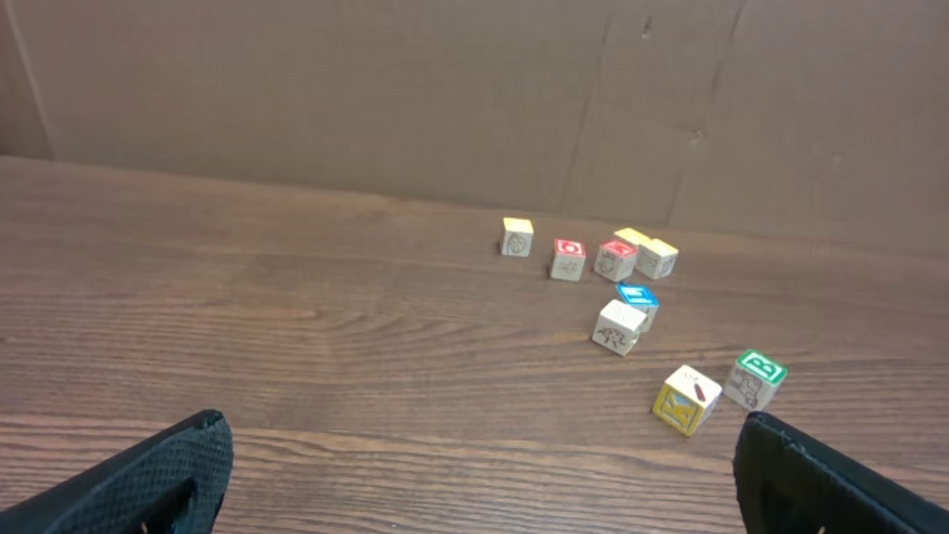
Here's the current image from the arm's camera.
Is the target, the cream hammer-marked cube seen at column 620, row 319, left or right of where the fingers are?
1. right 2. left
1.
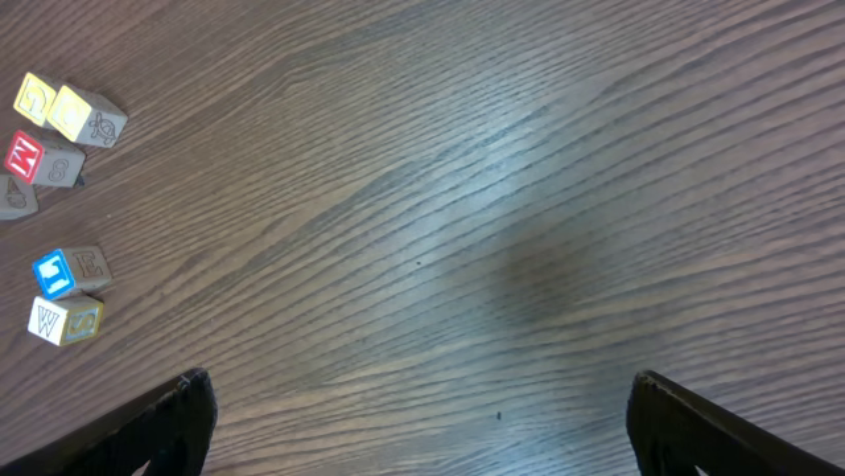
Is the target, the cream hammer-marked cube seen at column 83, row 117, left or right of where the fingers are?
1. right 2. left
2.
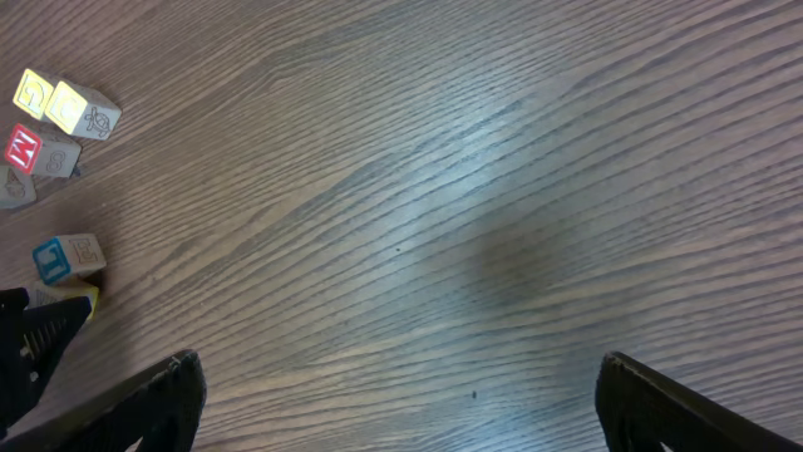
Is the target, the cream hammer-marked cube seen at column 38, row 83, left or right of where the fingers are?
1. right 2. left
2.
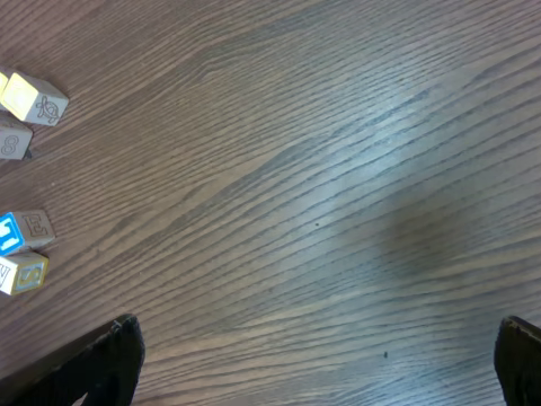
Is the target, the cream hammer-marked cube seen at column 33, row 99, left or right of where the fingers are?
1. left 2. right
1.
